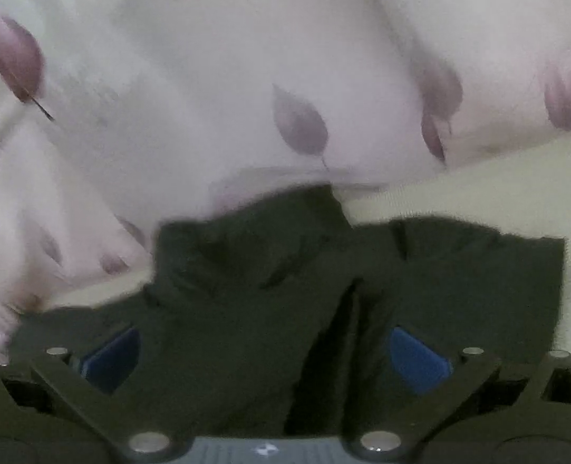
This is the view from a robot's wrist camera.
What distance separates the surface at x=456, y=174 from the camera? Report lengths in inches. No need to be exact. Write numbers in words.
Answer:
sixteen inches
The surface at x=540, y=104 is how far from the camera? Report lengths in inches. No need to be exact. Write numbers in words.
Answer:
fourteen inches
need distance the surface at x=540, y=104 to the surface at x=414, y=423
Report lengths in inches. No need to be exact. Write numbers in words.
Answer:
sixteen inches
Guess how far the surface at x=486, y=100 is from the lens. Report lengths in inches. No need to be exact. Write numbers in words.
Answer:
fourteen inches
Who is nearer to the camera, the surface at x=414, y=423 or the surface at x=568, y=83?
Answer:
the surface at x=414, y=423
